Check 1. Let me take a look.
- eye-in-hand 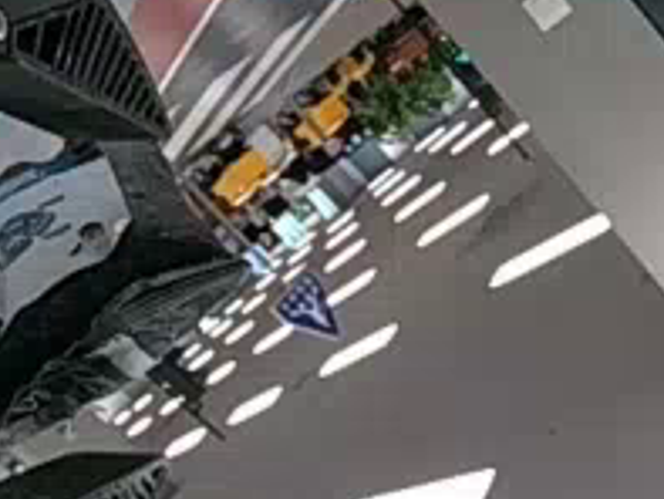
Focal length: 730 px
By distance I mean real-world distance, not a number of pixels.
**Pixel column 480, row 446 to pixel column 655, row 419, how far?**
1.10 meters

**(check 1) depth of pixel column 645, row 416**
2.85 meters

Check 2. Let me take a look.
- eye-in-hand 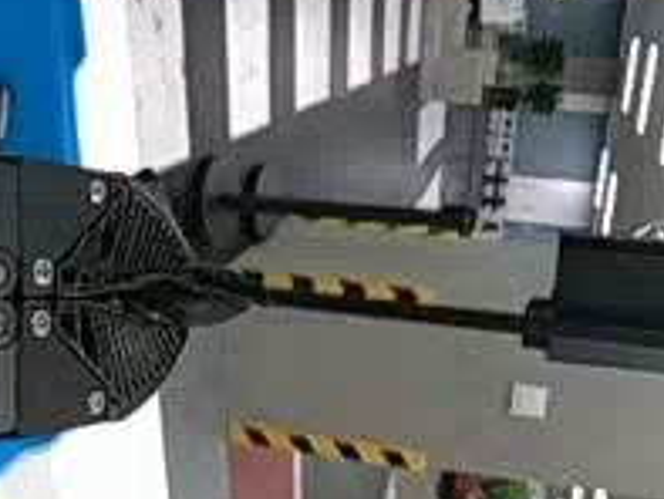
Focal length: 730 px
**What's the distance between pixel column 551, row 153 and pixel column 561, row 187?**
0.60 meters

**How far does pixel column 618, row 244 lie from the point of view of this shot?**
1.70 meters

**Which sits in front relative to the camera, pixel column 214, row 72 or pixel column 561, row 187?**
pixel column 214, row 72

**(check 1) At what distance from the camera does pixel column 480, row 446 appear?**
3.69 meters

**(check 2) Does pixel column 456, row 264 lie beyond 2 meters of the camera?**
yep

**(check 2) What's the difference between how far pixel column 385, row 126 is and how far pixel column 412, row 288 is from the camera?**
2.82 meters

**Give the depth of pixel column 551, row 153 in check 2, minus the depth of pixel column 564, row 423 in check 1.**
9.04 meters

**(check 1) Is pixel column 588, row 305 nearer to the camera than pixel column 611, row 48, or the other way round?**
pixel column 611, row 48

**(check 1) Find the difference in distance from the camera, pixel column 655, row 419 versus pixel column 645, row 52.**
0.52 meters

